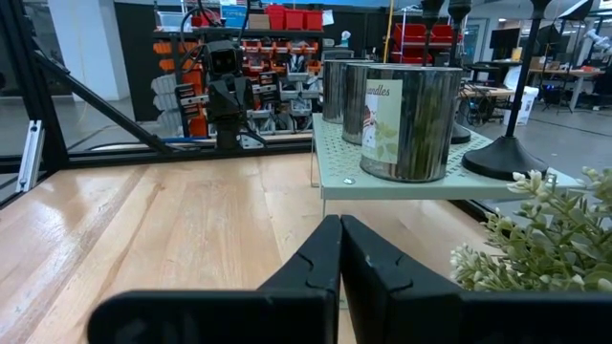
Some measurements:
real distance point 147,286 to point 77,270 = 9.6 cm.
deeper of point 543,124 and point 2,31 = Point 543,124.
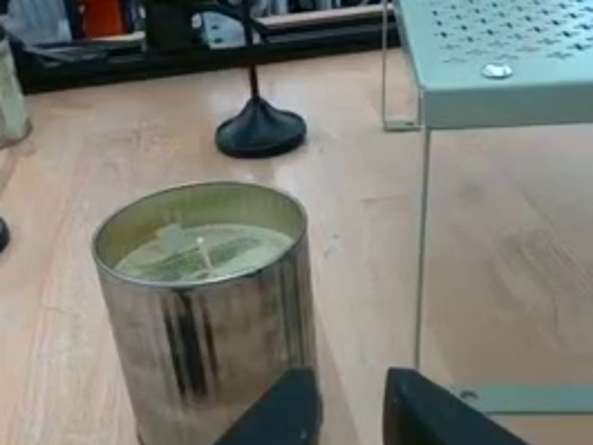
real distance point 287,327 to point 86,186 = 30.4 cm.
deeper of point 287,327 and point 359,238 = Point 359,238.
